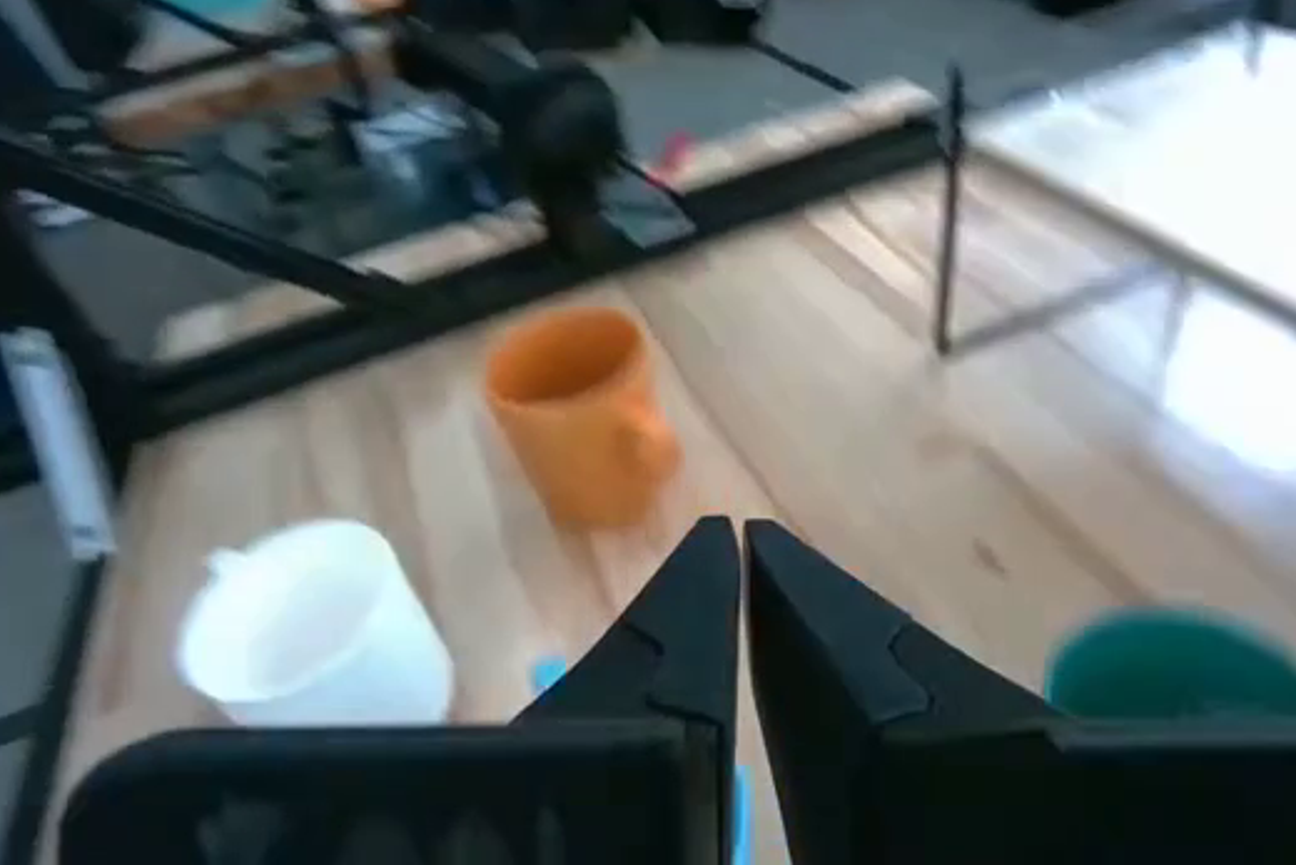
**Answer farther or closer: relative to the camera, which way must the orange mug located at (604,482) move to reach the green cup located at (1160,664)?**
Closer.

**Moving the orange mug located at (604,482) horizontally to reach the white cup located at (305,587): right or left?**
Left.

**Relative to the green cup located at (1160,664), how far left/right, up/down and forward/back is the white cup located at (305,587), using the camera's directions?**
Left 31.8 centimeters, up 0.1 centimeters, forward 10.6 centimeters.

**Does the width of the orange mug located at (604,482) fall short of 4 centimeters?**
No.

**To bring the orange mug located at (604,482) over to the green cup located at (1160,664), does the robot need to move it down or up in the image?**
Down.

